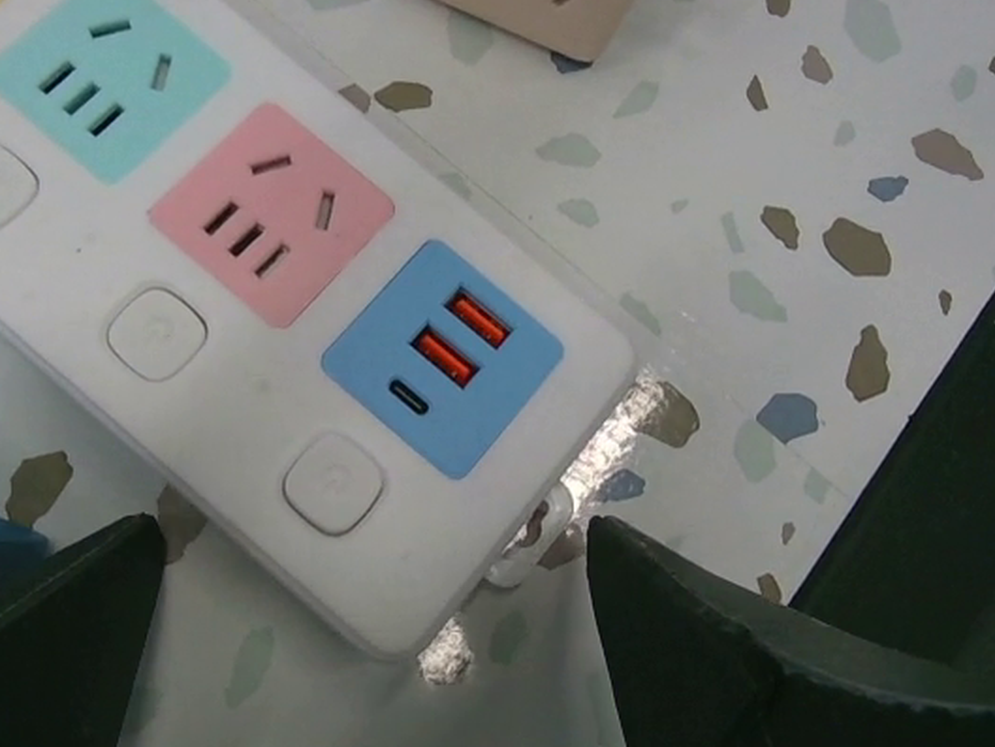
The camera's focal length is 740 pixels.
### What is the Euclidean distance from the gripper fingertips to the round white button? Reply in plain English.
Straight-line range from the fingertips to the round white button: 5.6 cm.

